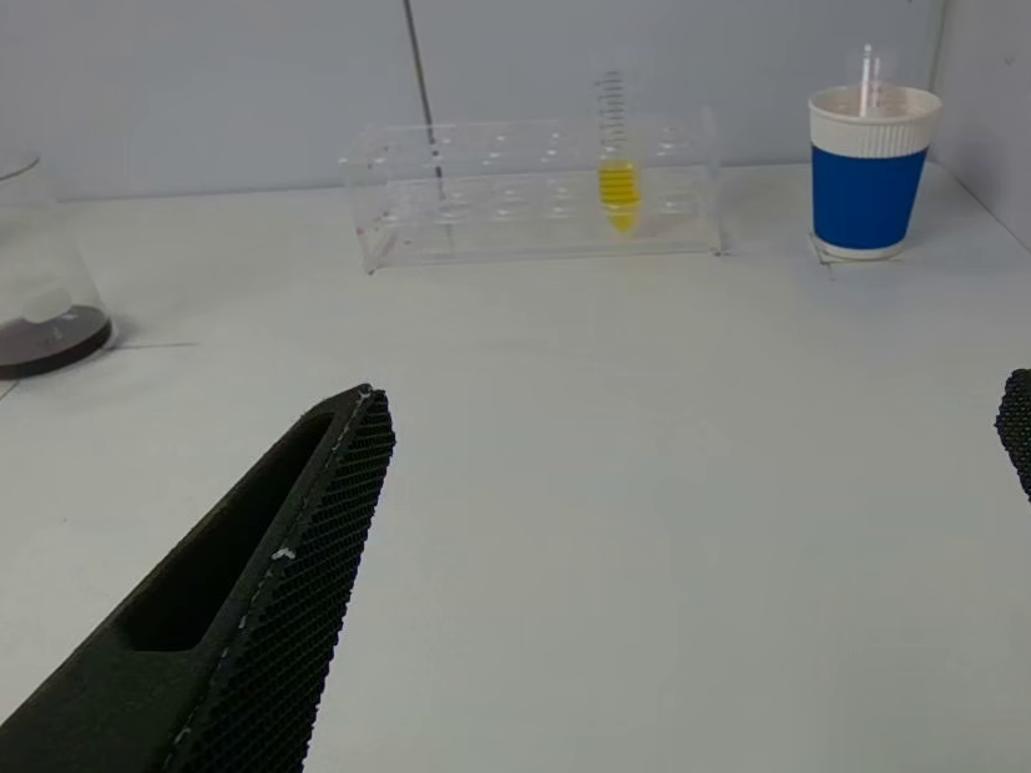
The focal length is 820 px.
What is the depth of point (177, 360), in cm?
45.3
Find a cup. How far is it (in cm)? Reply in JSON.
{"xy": [873, 125], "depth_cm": 45.5}
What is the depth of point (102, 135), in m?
0.652
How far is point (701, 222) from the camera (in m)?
0.549
